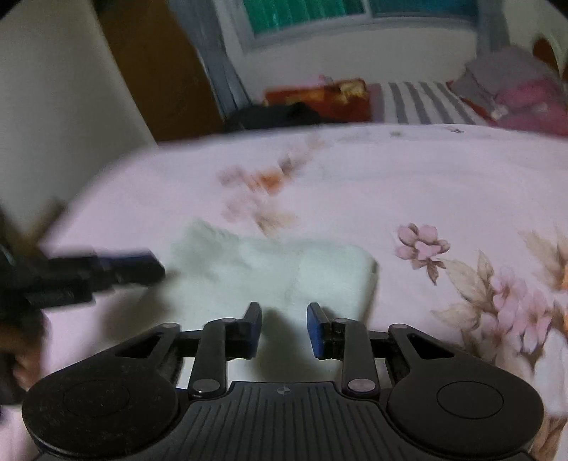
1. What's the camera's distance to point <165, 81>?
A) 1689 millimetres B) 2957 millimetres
A)
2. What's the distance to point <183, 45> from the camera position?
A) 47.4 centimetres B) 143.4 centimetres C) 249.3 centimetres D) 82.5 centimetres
B)
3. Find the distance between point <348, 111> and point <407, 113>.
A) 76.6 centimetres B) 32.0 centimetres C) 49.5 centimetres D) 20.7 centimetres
B)
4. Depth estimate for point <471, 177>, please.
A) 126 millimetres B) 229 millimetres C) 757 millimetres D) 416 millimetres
B)
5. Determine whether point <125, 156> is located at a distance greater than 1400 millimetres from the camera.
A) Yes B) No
A)
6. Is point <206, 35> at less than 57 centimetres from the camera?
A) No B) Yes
A)
